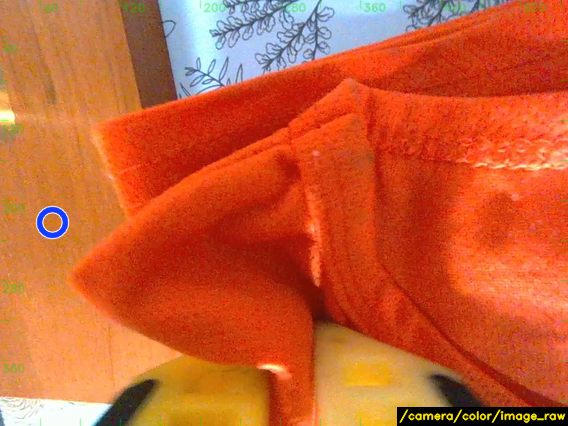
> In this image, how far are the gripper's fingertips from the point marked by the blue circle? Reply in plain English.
The distance from the fingertips to the point marked by the blue circle is 86 mm.
